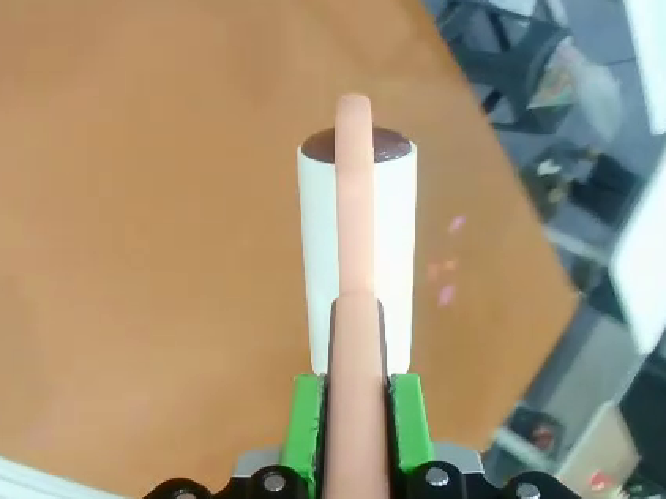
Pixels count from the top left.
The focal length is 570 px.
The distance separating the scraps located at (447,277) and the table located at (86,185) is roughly 0.479 m.
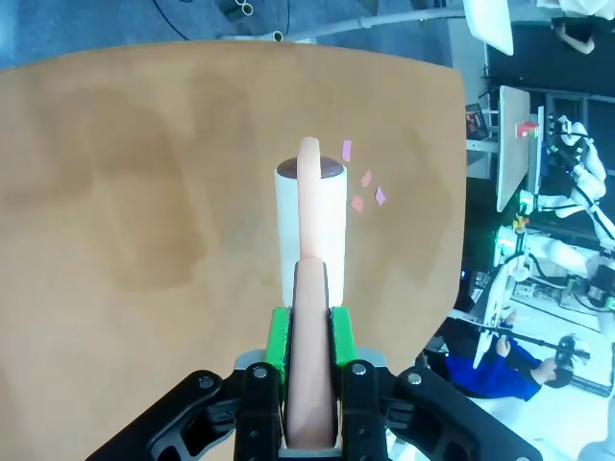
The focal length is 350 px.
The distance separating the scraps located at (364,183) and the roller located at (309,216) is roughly 0.264 m.
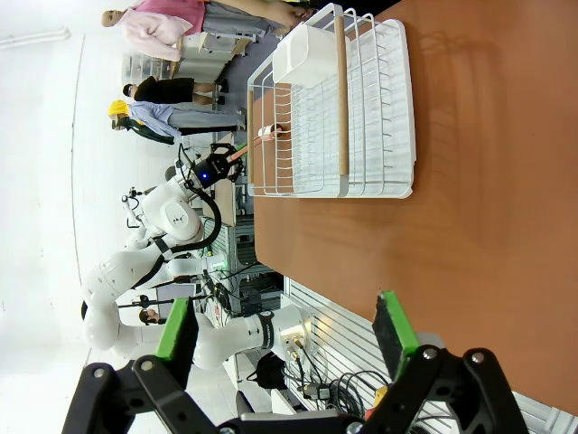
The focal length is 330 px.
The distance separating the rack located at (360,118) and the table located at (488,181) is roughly 0.305 m.
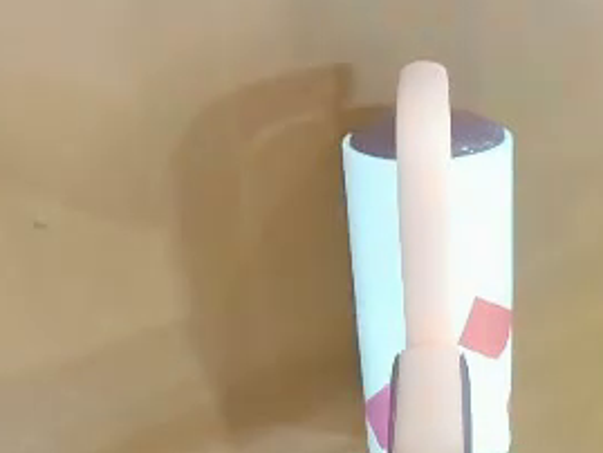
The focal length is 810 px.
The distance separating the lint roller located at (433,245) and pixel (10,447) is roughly 0.129 m.
